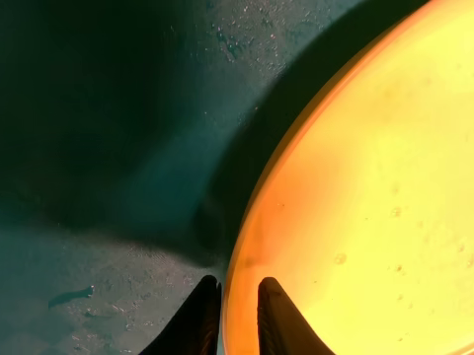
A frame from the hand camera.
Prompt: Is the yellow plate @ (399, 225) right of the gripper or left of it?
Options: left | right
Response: right

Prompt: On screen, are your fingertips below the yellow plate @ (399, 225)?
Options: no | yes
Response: yes

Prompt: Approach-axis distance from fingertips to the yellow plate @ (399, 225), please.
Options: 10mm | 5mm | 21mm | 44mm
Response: 21mm

